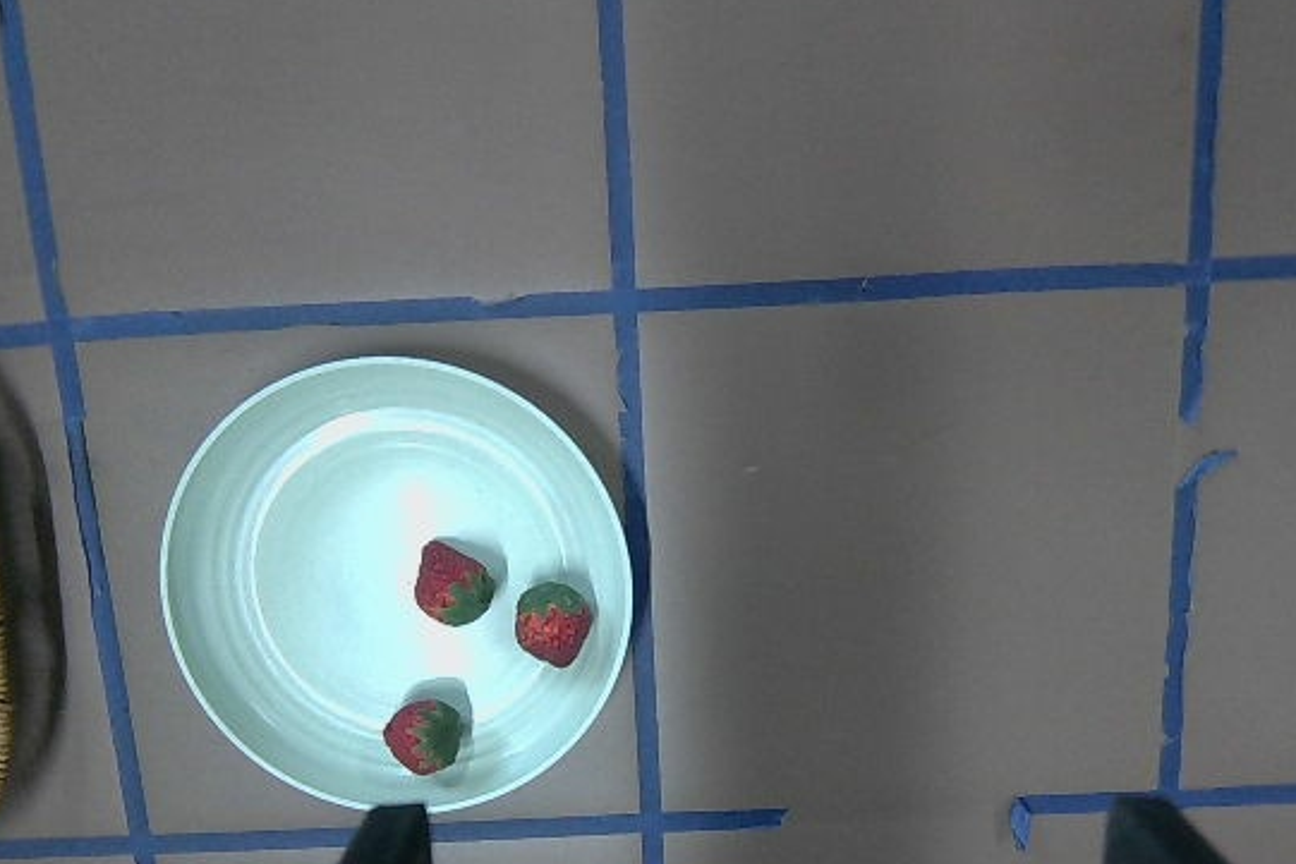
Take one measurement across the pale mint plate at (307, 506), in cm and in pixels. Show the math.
True size ≈ 19.7 cm
Edges: (161, 583), (631, 583)
Apparent size = 631 - 161 = 470 px
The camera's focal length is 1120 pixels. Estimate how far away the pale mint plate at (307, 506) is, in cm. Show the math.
Distance = focal length * true size / apparent size = 1120 * 19.7 / 470 = 46.9 cm
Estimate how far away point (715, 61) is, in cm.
44.7
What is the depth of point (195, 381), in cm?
47.5
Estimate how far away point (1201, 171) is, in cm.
45.6
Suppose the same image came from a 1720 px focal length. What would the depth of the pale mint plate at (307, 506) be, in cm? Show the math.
Distance = focal length * true size / apparent size = 1720 * 19.7 / 470 = 72.1 cm
